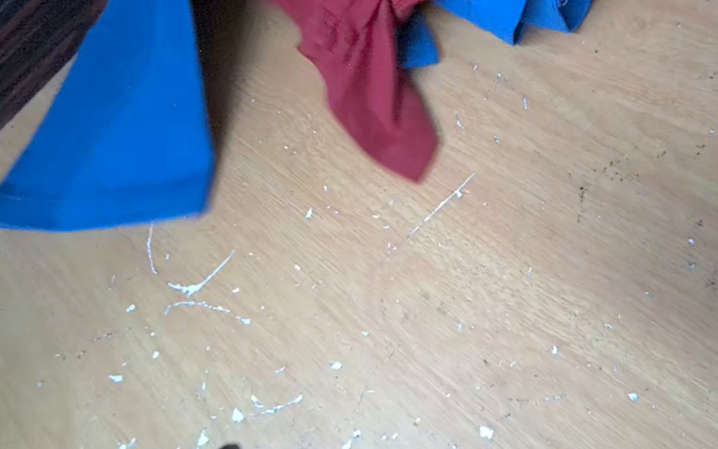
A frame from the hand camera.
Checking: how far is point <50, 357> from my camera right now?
42.0 centimeters.

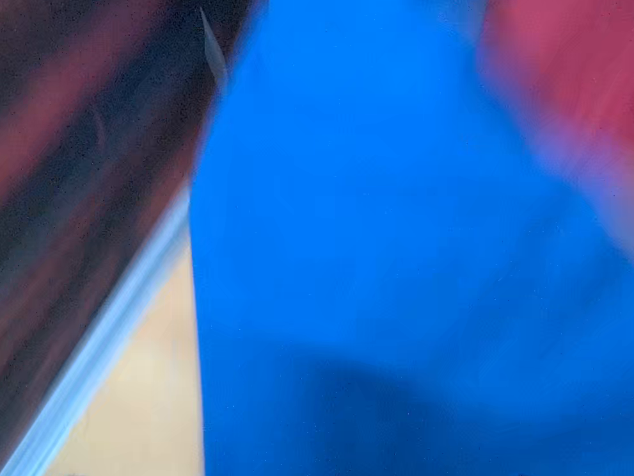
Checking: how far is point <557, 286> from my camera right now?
19.8 centimeters.

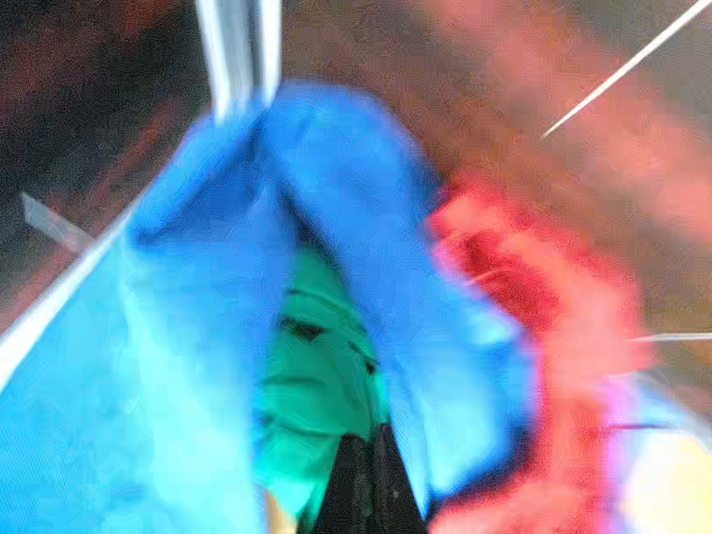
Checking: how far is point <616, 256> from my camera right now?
21.9 centimeters.

